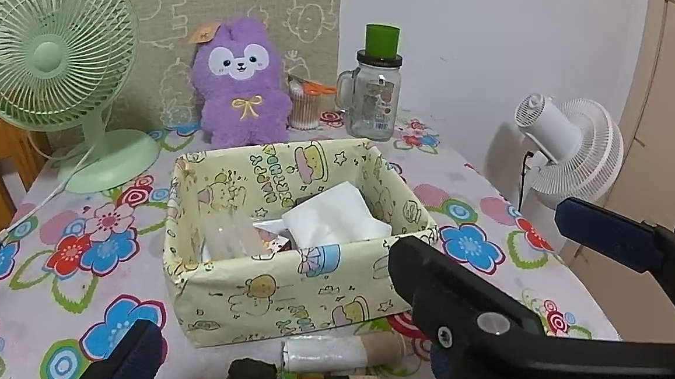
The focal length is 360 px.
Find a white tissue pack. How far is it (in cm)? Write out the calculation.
Position in the image: (336, 220)
Opposite edges: (283, 220), (369, 209)
Apparent size = √((369 − 283)² + (220 − 209)²) = 87 px
Actual size ≈ 7.7 cm
Distance = focal length × actual size ÷ apparent size = 360 × 7.7 ÷ 87 = 31.9 cm
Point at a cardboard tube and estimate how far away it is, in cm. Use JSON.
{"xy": [342, 351], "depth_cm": 26.2}
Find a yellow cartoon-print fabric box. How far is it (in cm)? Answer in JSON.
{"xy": [290, 290], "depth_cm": 23.8}
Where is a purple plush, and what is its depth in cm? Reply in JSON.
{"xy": [240, 89], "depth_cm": 48.6}
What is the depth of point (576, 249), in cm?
109.6
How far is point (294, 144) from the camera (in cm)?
34.4
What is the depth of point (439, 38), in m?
0.610
